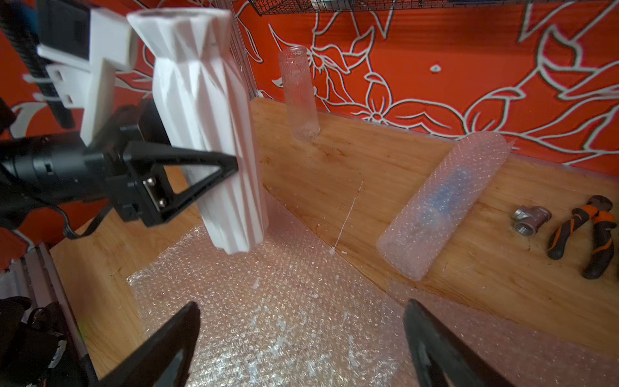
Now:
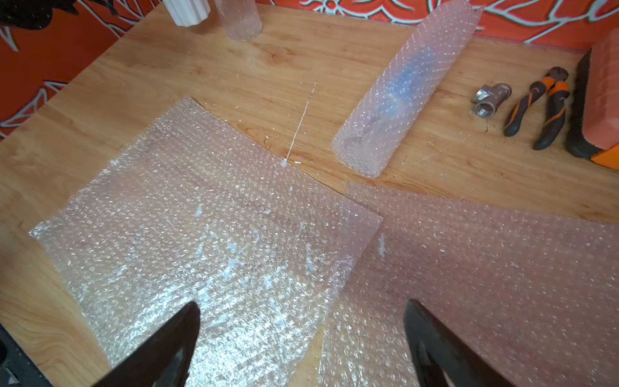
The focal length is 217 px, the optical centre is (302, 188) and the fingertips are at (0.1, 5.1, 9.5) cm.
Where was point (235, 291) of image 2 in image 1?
[281, 371]
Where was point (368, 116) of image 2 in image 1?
[411, 227]
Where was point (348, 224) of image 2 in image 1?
[391, 324]
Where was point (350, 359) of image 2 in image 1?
out of view
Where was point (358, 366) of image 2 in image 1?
out of view
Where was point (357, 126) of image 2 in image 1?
[401, 236]
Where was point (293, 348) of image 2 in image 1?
out of view
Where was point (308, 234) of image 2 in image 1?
[351, 327]
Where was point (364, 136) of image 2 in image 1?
[407, 245]
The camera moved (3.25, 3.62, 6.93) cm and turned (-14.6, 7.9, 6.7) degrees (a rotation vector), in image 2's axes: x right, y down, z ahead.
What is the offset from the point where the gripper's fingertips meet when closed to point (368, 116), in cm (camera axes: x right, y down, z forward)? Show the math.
Match in image 1: (411, 227)
Lens distortion: small, but non-square pixels can throw off triangulation
Depth by eye ≈ 26.5 cm
Right of the camera ≈ 8.1 cm
Down from the camera ≈ -8.3 cm
From the fingertips = (right, down, depth) - fingertips = (8.1, -8.3, 26.5) - (0.1, 5.1, 9.5) = (8.0, -13.4, 17.0) cm
Would closing now pinch that exact spot? no
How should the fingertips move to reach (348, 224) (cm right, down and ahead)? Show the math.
Match in image 1: (391, 324)
Lens distortion: small, but non-square pixels can throw off triangulation
Depth by eye ≈ 27.1 cm
Right of the camera ≈ 5.8 cm
Down from the camera ≈ 4.2 cm
From the fingertips = (right, down, depth) - fingertips = (5.8, 4.2, 27.1) - (0.1, 5.1, 9.5) = (5.7, -0.9, 17.6) cm
Would closing now pinch that exact spot? no
